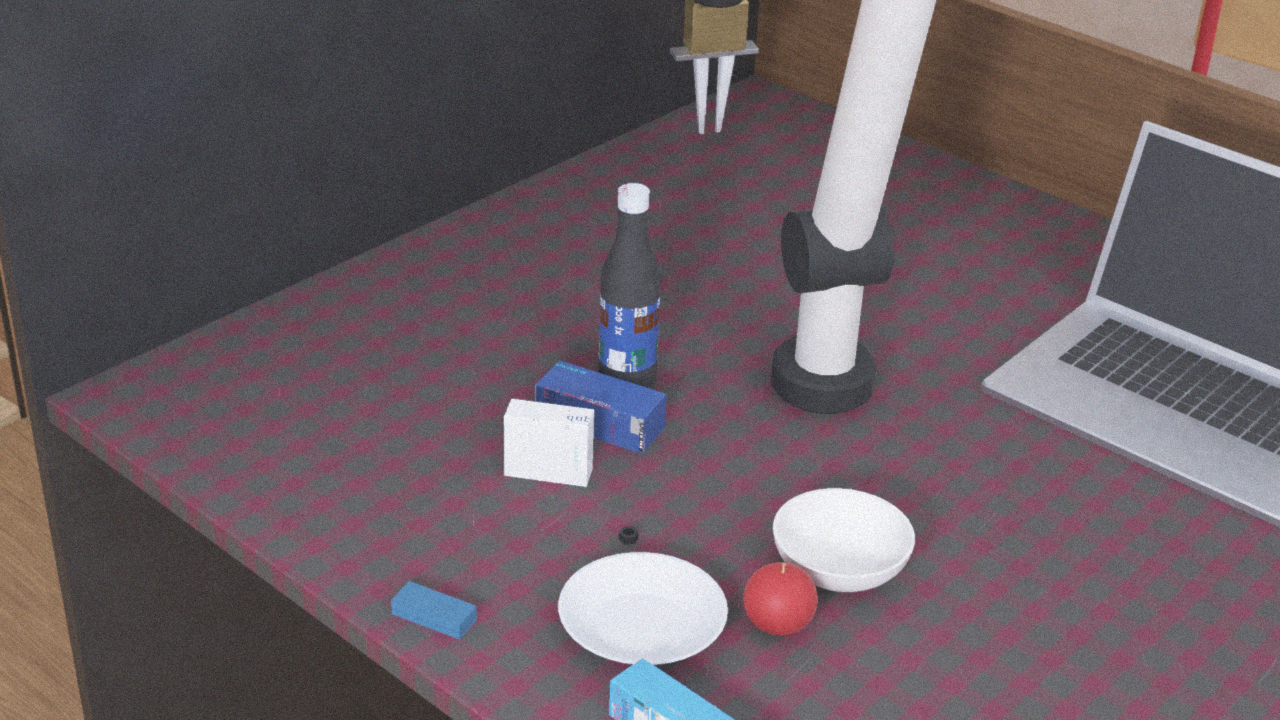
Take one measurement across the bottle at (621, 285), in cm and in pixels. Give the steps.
Actual span ≈ 5.7 cm
Edges: (601, 285), (659, 287)
Apparent span = √((659 − 601)² + (287 − 285)²) = 58 px
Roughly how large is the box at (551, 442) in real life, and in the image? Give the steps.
Actual span ≈ 8.5 cm
Edges: (504, 436), (592, 448)
Apparent span = √((592 − 504)² + (448 − 436)²) = 89 px
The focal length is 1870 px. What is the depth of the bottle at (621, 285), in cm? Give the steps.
Depth = focal length × actual span / apparent span = 1870 × 5.7 / 58 = 183.8 cm
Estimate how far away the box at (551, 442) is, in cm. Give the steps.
Depth = focal length × actual span / apparent span = 1870 × 8.5 / 89 = 178.6 cm
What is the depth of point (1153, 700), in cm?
157.1
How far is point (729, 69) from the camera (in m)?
2.170
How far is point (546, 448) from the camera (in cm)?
177.2
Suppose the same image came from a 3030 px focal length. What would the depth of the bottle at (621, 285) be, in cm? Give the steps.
Depth = focal length × actual span / apparent span = 3030 × 5.7 / 58 = 297.8 cm
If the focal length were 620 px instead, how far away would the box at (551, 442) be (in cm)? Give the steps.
Depth = focal length × actual span / apparent span = 620 × 8.5 / 89 = 59.2 cm
